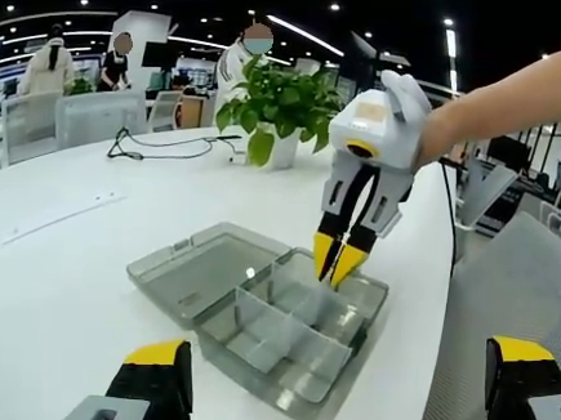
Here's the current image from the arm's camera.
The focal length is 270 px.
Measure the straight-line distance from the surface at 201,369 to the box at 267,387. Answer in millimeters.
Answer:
about 70 millimeters
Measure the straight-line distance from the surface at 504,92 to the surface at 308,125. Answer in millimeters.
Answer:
about 523 millimeters
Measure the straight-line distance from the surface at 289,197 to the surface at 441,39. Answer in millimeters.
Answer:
about 4798 millimeters
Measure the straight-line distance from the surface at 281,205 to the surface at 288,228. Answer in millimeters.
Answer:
about 95 millimeters
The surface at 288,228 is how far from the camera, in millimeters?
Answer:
about 442 millimeters
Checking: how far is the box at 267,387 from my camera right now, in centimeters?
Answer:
about 15.7 centimeters
